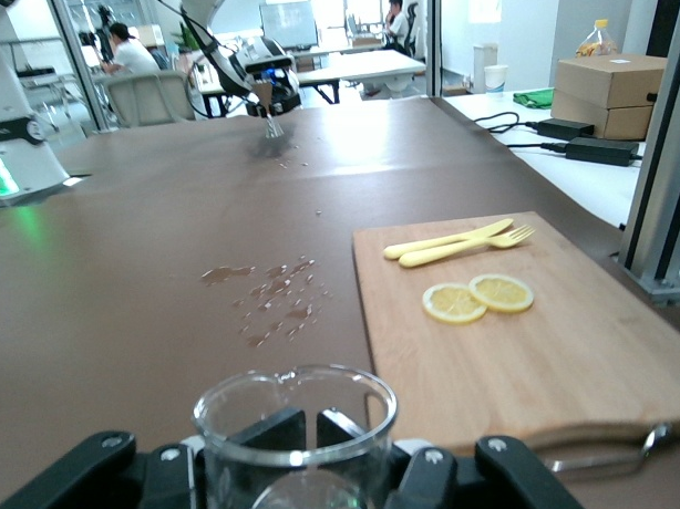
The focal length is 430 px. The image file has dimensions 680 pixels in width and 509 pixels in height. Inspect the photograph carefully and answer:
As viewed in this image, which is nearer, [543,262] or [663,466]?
[663,466]

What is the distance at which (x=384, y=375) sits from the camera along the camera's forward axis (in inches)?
12.64

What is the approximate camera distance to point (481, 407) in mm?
286

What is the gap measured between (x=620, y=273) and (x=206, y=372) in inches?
16.23

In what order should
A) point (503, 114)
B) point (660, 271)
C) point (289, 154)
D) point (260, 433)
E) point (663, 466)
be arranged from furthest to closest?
point (503, 114) > point (289, 154) > point (660, 271) > point (663, 466) > point (260, 433)

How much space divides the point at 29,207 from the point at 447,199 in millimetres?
783

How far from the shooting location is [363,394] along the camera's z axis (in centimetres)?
14.7

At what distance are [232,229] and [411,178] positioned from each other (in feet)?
1.062

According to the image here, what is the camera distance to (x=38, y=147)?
875 mm

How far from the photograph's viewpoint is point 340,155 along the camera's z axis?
92.8 cm

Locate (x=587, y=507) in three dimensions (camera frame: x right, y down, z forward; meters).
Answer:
(0.141, 0.144, 0.238)

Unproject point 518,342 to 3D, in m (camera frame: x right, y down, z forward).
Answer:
(0.143, 0.070, 0.338)

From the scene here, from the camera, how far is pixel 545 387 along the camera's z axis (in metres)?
0.295

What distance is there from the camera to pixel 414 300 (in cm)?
40.3

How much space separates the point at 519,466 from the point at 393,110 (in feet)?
4.358

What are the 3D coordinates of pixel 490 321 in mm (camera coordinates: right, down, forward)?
(129, 57, 364)

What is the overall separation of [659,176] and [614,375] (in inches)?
7.58

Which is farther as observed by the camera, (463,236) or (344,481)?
(463,236)

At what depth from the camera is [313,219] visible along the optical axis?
63.9cm

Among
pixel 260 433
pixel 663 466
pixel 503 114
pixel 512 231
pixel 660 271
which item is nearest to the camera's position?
pixel 260 433

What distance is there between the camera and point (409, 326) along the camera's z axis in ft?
1.209

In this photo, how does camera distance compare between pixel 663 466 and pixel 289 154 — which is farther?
pixel 289 154

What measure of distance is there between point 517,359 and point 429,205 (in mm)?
359
